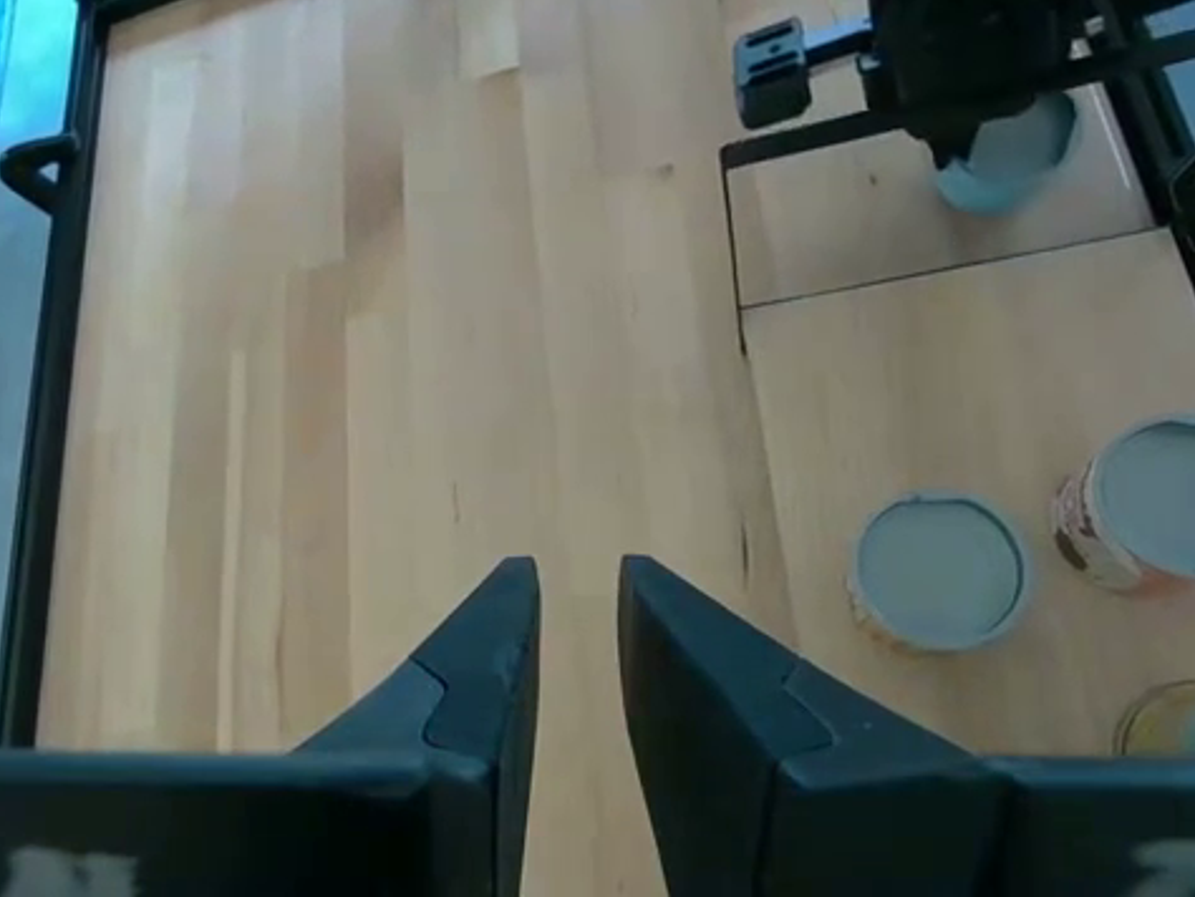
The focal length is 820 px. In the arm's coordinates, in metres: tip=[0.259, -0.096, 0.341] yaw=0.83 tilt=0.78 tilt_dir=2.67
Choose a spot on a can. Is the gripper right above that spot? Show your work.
Can: pixel (1176, 507)
Going straight down, the gripper lands at: (694, 738)
Gap right in the picture ≈ 0.190 m
Gap up in the picture ≈ 0.072 m
Picture right, in the arm's axes = (cos(yaw), sin(yaw)) = (cos(0.83), sin(0.83)) = (0.675, 0.738)
Picture up, in the arm's axes = (-sin(yaw), cos(yaw)) = (-0.738, 0.675)
Move = gap right × picture right + gap up × picture up = 0.190 × (0.675, 0.738) + 0.072 × (-0.738, 0.675) = (0.075, 0.189) m
New position = tip + move = (0.259, -0.096) + (0.075, 0.189) = (0.334, 0.093) m
Length of the move = √(0.075² + 0.189²) = 0.203 m
Lined up (within 0.02 m)? 0.203 ≥ 0.02, so no
